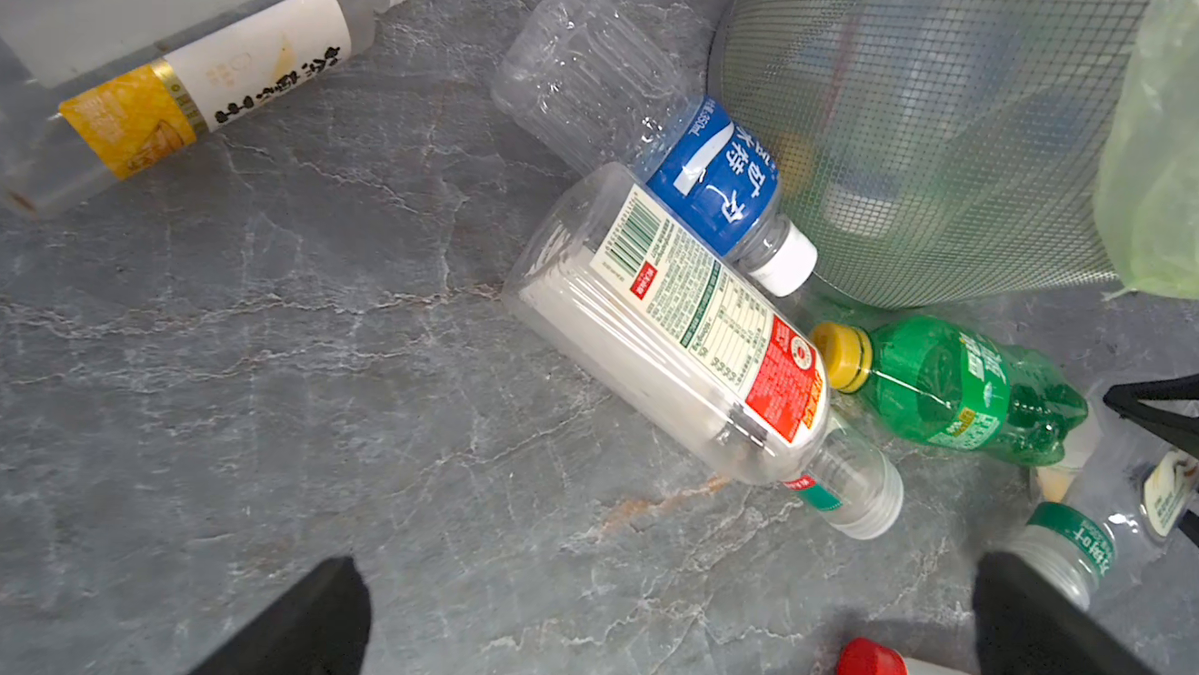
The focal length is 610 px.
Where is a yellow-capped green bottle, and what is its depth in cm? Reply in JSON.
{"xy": [964, 393], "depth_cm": 29.7}
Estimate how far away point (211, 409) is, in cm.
21.3
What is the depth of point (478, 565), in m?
0.239
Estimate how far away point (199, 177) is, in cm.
22.7
